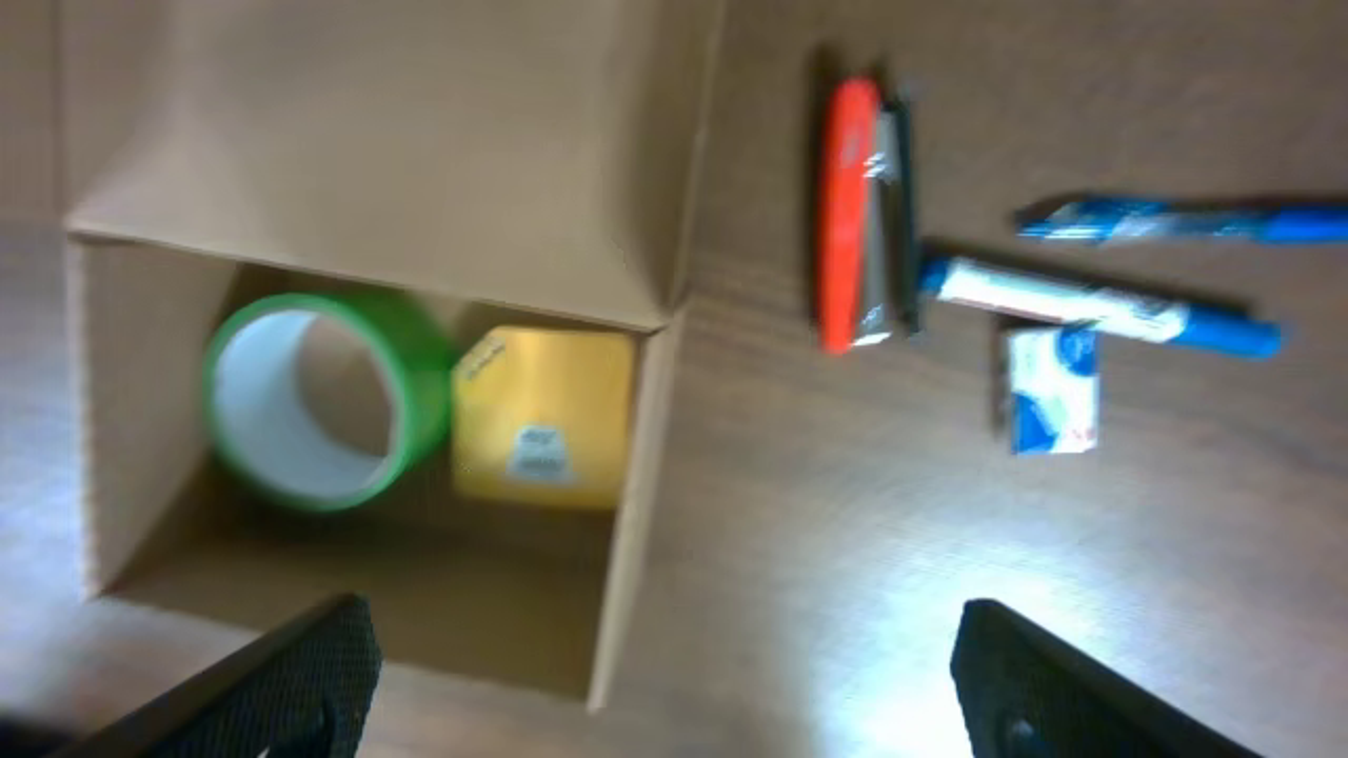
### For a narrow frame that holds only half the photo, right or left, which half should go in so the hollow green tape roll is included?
left

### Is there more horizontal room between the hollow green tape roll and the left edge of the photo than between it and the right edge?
no

